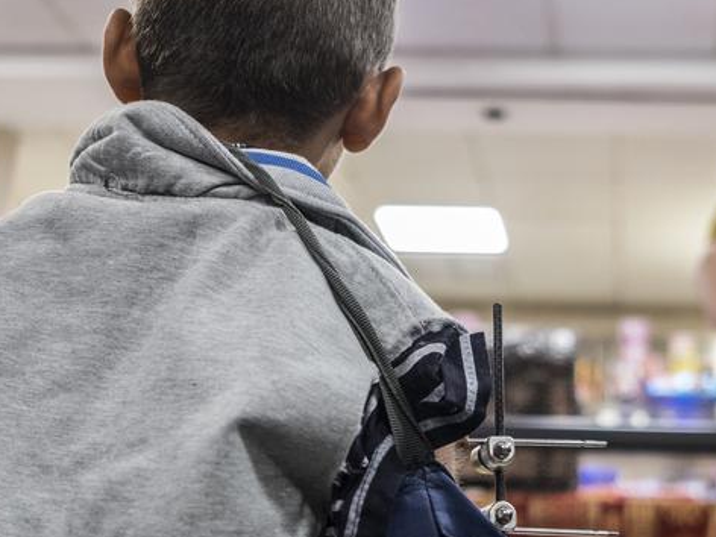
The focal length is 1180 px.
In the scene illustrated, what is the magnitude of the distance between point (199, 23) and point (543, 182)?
5357 mm

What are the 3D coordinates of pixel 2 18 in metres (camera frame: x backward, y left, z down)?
(-4.46, 1.29, -0.90)

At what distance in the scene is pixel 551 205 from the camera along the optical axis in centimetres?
628

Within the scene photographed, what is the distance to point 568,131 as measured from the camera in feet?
16.8

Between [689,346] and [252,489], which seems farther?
[689,346]

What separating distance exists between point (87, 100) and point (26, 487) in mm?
4761

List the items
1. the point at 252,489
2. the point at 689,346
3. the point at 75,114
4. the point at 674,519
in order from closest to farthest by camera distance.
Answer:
the point at 252,489 < the point at 674,519 < the point at 75,114 < the point at 689,346

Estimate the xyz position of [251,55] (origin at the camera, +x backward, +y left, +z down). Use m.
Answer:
(-0.68, 0.06, -0.12)

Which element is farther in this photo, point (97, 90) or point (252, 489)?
point (97, 90)

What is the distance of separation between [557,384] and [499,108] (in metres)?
2.83

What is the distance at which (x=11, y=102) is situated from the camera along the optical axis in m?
5.23

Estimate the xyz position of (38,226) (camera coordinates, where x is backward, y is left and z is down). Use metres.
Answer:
(-0.60, 0.16, -0.02)

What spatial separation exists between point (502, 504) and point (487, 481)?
49.4 inches

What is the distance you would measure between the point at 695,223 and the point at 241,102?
601 cm

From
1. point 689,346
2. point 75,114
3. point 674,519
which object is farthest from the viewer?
point 689,346

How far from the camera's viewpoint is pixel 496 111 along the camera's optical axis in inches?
195

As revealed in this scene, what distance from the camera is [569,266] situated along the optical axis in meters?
7.36

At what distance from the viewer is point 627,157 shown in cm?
551

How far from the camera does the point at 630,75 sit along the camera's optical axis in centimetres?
465

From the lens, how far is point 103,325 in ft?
1.88

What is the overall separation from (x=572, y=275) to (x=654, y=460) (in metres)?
1.30

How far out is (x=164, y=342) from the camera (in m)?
0.56

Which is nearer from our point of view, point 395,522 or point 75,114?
point 395,522
